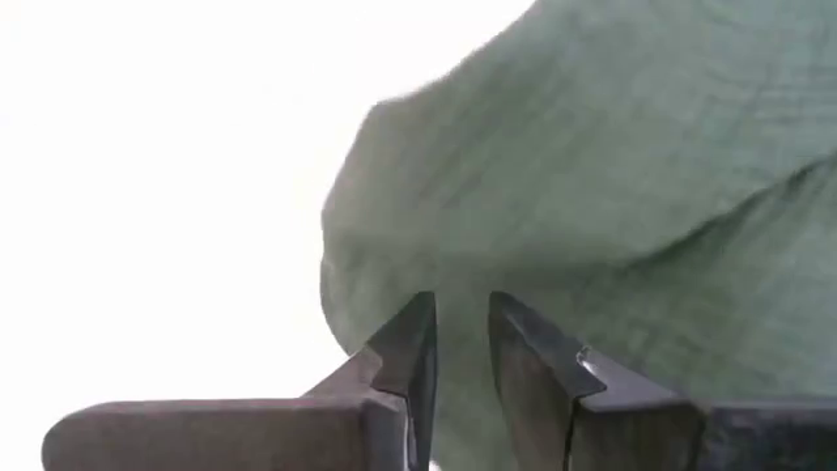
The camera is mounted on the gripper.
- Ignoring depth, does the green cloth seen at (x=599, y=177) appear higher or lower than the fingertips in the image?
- Higher
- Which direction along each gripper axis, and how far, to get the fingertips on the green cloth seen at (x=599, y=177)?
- Right: 36 millimetres, then up: 32 millimetres, then forward: 13 millimetres
